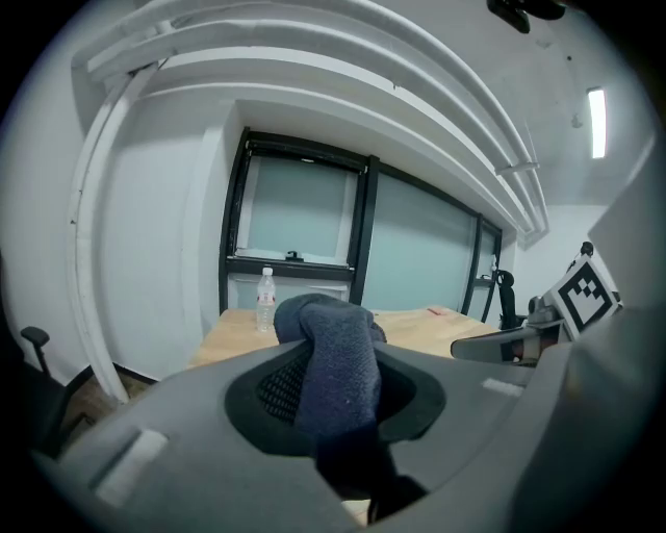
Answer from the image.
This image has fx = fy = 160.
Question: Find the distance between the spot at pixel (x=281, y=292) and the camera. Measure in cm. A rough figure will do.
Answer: 107

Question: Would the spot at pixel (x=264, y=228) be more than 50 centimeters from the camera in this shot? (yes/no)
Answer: Yes.

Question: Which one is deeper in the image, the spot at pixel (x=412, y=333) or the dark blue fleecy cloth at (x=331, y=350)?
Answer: spot at pixel (x=412, y=333)

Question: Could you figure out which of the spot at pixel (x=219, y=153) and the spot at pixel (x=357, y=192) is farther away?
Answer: spot at pixel (x=357, y=192)

